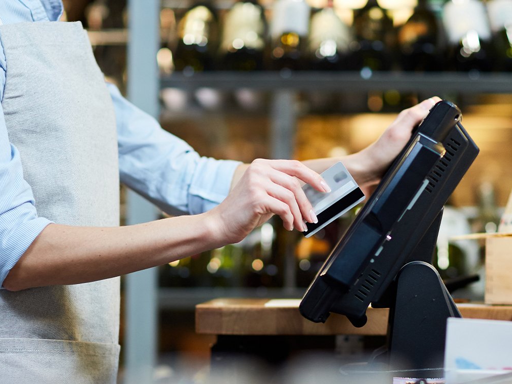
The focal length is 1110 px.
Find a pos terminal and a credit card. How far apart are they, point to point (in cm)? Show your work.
Pos terminal: at (401, 248), depth ≈ 119.5 cm
Credit card: at (333, 198), depth ≈ 122.1 cm
Difference across the image ≈ 9.2 cm
Depth difference = 122.1 - 119.5 = 2.6 cm
Total distance = √(difference across the image² + depth difference²) = √(9.2² + 2.6²) = 9.6 cm
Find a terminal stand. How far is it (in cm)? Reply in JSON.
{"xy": [418, 313], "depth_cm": 120.3}
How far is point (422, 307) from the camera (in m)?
1.203
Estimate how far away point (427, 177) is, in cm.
120.7
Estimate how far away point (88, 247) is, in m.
1.228
